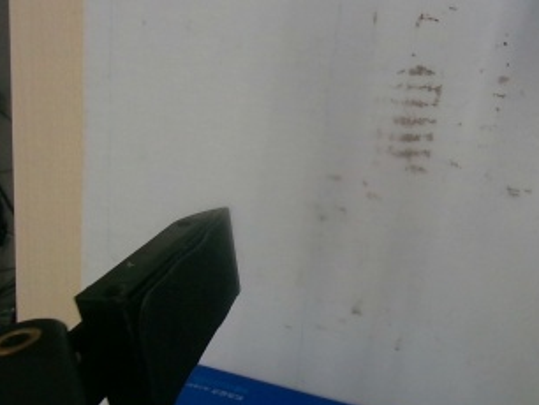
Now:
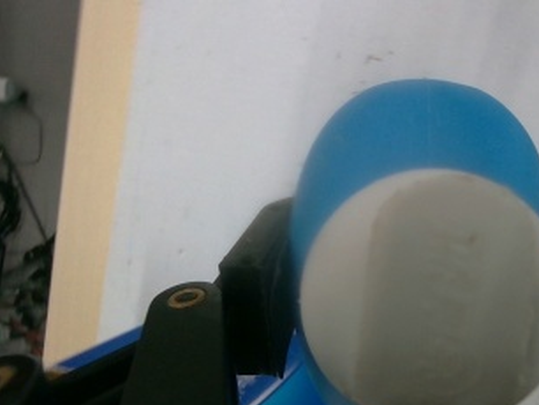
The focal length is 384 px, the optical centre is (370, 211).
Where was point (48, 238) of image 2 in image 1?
hidden
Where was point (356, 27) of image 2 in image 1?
out of view
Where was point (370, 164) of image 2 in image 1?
moved
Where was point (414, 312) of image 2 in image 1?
out of view
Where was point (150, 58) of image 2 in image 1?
[107, 40]
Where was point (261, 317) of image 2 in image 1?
on the gripper
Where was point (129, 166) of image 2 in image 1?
[95, 190]
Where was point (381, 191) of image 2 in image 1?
moved
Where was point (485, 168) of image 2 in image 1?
moved
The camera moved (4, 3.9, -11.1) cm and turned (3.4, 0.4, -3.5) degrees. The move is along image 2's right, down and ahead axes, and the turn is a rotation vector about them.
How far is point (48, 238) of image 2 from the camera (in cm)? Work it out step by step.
Match in image 1: hidden, so can't triangulate
Depth by eye ≈ 125.1 cm
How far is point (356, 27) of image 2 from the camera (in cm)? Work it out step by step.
Match in image 1: out of view, so can't triangulate
Depth by eye ≈ 37.1 cm
